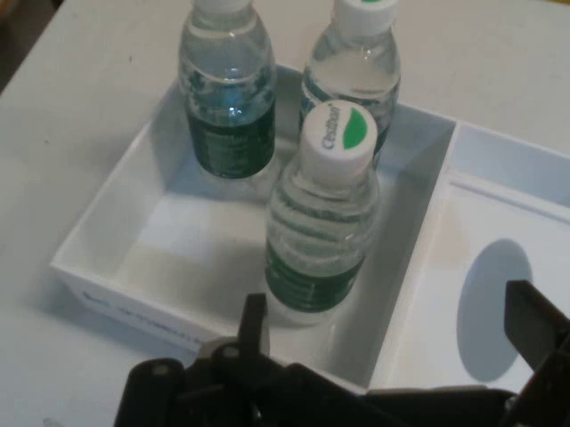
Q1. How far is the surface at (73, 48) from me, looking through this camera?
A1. The range from the camera to the surface at (73, 48) is 19.8 inches.

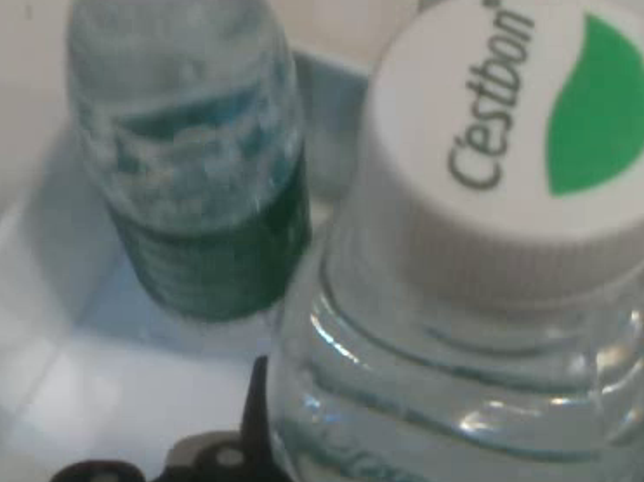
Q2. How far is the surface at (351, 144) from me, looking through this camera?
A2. The range from the camera to the surface at (351, 144) is 14.9 inches.

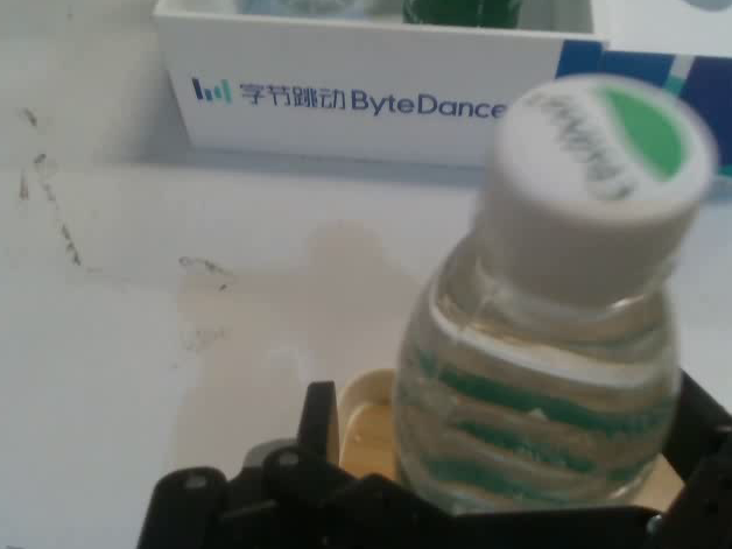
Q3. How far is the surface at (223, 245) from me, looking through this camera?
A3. The range from the camera to the surface at (223, 245) is 13.3 inches.

